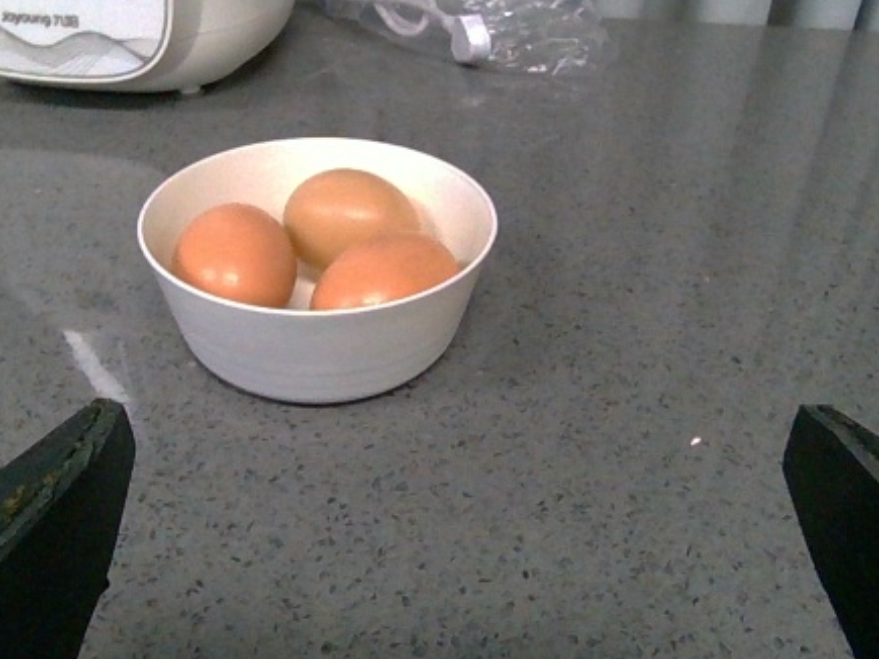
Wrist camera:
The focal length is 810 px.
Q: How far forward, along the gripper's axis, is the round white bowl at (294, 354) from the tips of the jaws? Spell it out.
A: eleven centimetres
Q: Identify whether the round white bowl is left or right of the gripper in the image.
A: left
